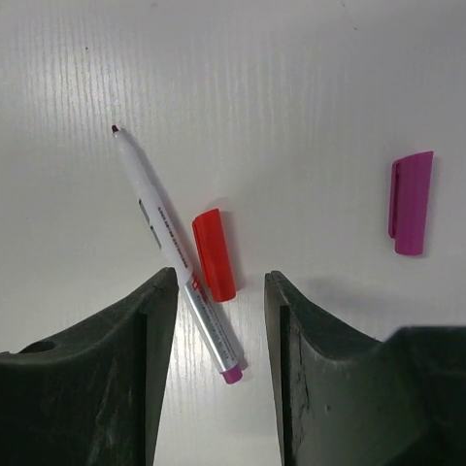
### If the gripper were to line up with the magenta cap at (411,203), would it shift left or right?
Right.

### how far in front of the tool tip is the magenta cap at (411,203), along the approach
2.3 cm.

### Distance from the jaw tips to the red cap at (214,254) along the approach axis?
1.8 cm.

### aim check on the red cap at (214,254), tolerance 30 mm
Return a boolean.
True

